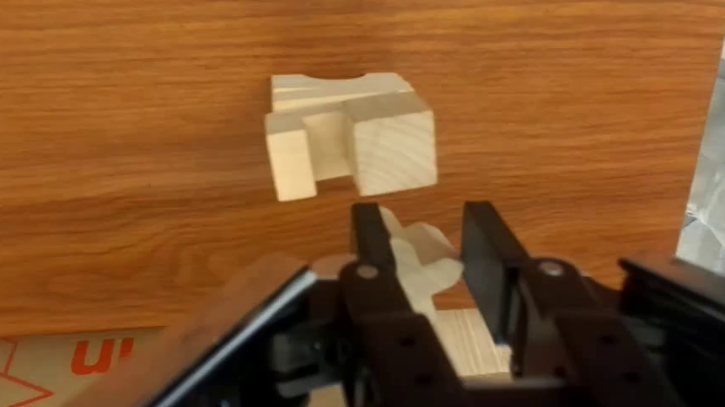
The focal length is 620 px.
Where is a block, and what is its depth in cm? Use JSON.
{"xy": [391, 118], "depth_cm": 21.7}
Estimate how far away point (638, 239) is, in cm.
35.2
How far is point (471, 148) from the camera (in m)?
0.321
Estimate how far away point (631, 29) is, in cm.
30.5
